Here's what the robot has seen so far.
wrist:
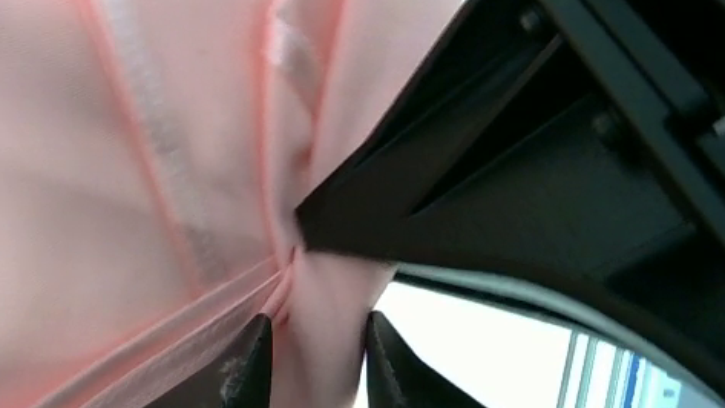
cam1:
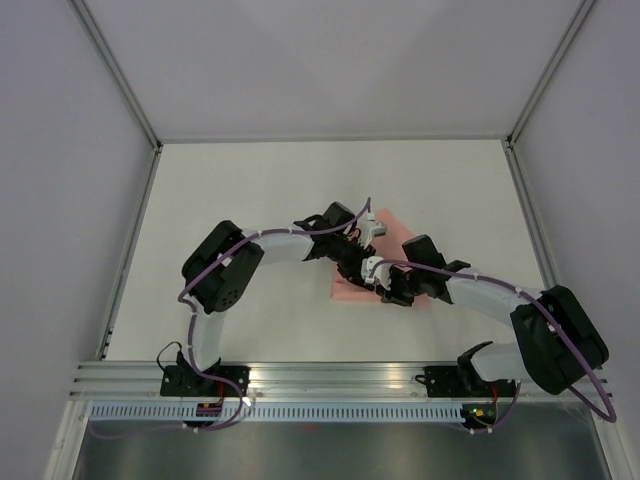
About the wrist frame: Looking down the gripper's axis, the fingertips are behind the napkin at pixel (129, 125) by 23 mm.
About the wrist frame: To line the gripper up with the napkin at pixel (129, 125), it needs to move 40 mm to the left.
